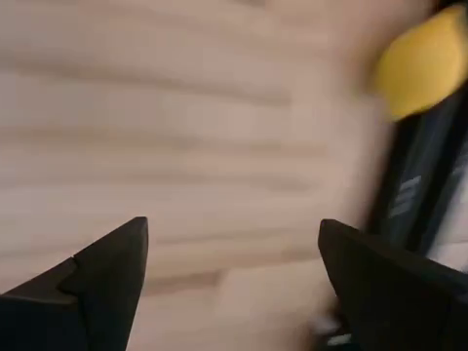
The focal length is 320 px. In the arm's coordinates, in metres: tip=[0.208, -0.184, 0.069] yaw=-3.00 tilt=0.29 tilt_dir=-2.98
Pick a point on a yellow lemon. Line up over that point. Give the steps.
Yellow lemon: pixel (428, 64)
Spot straight below the gripper: (177, 163)
Offset right in the image ≈ 0.141 m
Offset up in the image ≈ 0.054 m
Image right, in the arm's axes = (cos(yaw), sin(yaw)) = (cos(-3.00), sin(-3.00)) = (-0.990, -0.141)
Image up, in the arm's axes = (-sin(yaw), cos(yaw)) = (0.141, -0.990)
Move = offset right · image right + offset up · image up = 0.141 · (-0.990, -0.141) + 0.054 · (0.141, -0.990) = (-0.132, -0.073) m
New position = tip + move = (0.208, -0.184) + (-0.132, -0.073) = (0.076, -0.257) m
Length of the move = √((-0.132)² + (-0.073)²) = 0.151 m
Already lined up (within 0.02 m)? 0.151 ≥ 0.02, so no
